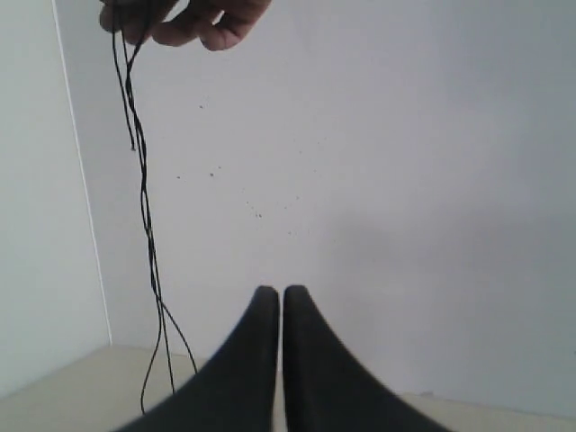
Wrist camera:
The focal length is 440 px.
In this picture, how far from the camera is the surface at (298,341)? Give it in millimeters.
87 millimeters
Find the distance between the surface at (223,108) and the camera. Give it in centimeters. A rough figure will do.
81 centimeters
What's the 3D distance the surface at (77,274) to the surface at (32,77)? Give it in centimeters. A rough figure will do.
43 centimeters
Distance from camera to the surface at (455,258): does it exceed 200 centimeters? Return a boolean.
False
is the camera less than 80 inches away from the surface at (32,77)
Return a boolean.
True
